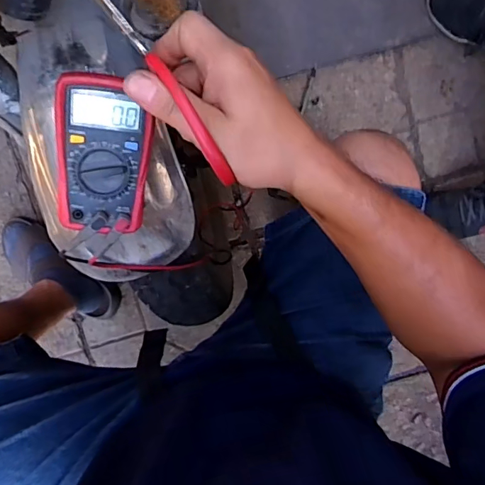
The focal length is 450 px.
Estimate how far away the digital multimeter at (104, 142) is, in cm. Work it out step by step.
Opposite edges: (104, 74), (104, 233)
Real span: about 13.5 cm
Span in the image = 233 - 74 = 159 px
Distance = focal length * real span / span in the image = 450 * 13.5 / 159 = 38.2 cm
